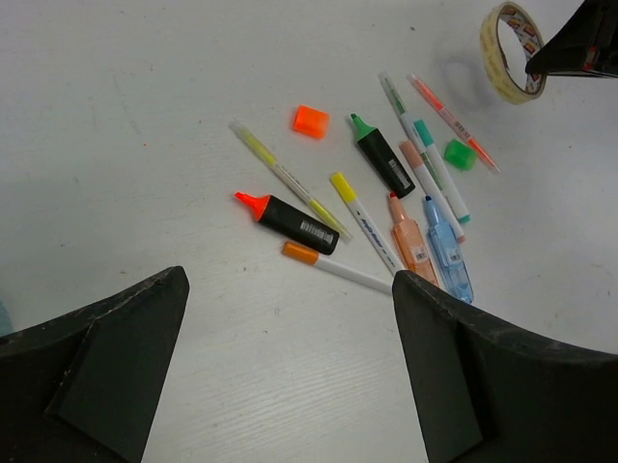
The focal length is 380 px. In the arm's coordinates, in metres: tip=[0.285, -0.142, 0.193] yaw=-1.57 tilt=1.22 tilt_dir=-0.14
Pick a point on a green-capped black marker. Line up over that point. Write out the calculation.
Green-capped black marker: at (372, 144)
Where the gripper would land: (220, 316)
Error right in the picture ≈ 0.135 m
Error up in the picture ≈ 0.172 m
Picture right, in the arm's axes = (cos(yaw), sin(yaw)) = (cos(-1.57), sin(-1.57)) = (0.001, -1.000)
Picture up, in the arm's axes = (-sin(yaw), cos(yaw)) = (1.000, 0.001)
Move = error right * picture right + error up * picture up = 0.135 * (0.001, -1.000) + 0.172 * (1.000, 0.001) = (0.172, -0.135) m
Goal = tip + move = (0.285, -0.142) + (0.172, -0.135) = (0.457, -0.277) m
Length of the move = sqrt(0.172^2 + (-0.135)^2) = 0.219 m
Lined up already (within 0.02 m)? 0.219 >= 0.02, so no
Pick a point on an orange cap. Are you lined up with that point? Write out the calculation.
Orange cap: at (312, 121)
Where the gripper would land: (220, 316)
Error right in the picture ≈ 0.072 m
Error up in the picture ≈ 0.186 m
Picture right, in the arm's axes = (cos(yaw), sin(yaw)) = (cos(-1.57), sin(-1.57)) = (0.001, -1.000)
Picture up, in the arm's axes = (-sin(yaw), cos(yaw)) = (1.000, 0.001)
Move = error right * picture right + error up * picture up = 0.072 * (0.001, -1.000) + 0.186 * (1.000, 0.001) = (0.186, -0.072) m
Goal = tip + move = (0.285, -0.142) + (0.186, -0.072) = (0.471, -0.214) m
Length of the move = sqrt(0.186^2 + (-0.072)^2) = 0.199 m
Lined up (within 0.02 m)? 0.199 >= 0.02, so no
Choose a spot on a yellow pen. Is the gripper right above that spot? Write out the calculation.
Yellow pen: at (238, 129)
Where the gripper would land: (220, 316)
Error right in the picture ≈ 0.004 m
Error up in the picture ≈ 0.168 m
Picture right, in the arm's axes = (cos(yaw), sin(yaw)) = (cos(-1.57), sin(-1.57)) = (0.001, -1.000)
Picture up, in the arm's axes = (-sin(yaw), cos(yaw)) = (1.000, 0.001)
Move = error right * picture right + error up * picture up = 0.004 * (0.001, -1.000) + 0.168 * (1.000, 0.001) = (0.168, -0.004) m
Goal = tip + move = (0.285, -0.142) + (0.168, -0.004) = (0.453, -0.146) m
Length of the move = sqrt(0.168^2 + (-0.004)^2) = 0.168 m
Lined up (within 0.02 m)? 0.168 >= 0.02, so no
